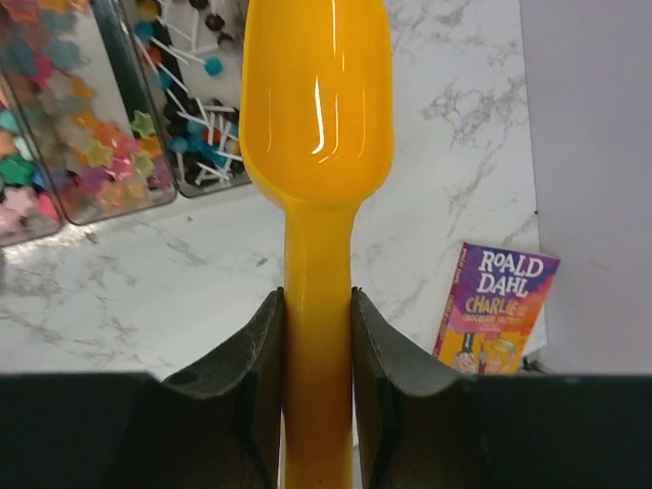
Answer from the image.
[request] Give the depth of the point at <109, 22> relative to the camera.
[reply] 11.9 in.
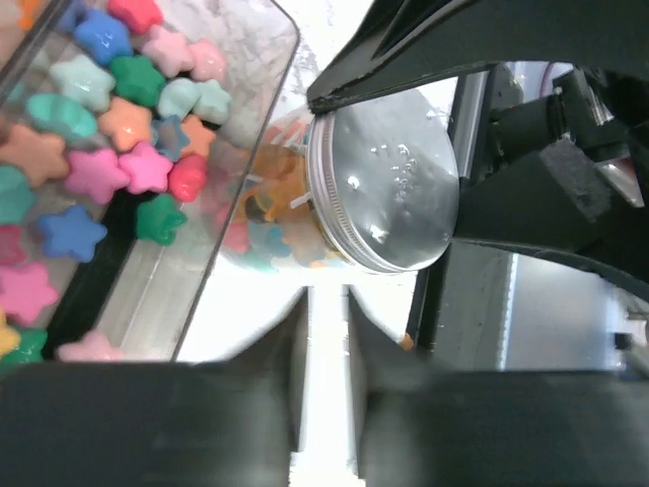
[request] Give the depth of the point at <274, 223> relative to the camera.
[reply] 6.8 in.
